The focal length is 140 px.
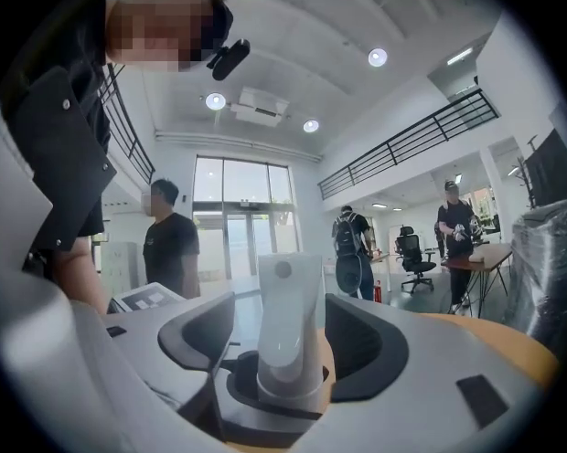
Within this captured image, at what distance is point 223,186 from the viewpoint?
5.39 meters

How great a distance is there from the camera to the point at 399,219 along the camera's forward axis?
7.40m

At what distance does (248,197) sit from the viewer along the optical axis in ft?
19.26

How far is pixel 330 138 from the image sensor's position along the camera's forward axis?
632.8cm

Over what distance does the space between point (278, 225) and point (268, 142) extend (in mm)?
3985

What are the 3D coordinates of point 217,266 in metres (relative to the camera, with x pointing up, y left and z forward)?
(-1.525, 2.514, 4.835)

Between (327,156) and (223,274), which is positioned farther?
(327,156)

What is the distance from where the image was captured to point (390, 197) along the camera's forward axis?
5383mm

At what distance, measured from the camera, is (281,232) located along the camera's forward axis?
6.41 m

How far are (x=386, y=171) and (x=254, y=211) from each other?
5511 millimetres

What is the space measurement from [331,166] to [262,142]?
359.1 cm

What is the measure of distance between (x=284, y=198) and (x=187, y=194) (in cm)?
432.5

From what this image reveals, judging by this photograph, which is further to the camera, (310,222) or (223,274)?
(310,222)

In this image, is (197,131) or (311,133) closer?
(197,131)

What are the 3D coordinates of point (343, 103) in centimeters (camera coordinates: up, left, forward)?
(545.2, -269.4, 459.4)

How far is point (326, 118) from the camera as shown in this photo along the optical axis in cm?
545.8

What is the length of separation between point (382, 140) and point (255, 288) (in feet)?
20.70

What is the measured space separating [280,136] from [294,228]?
4774 mm

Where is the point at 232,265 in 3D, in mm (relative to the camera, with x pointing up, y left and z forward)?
(-1540, 1993, 5138)

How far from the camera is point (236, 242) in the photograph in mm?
5375

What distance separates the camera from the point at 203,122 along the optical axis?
14.828 ft
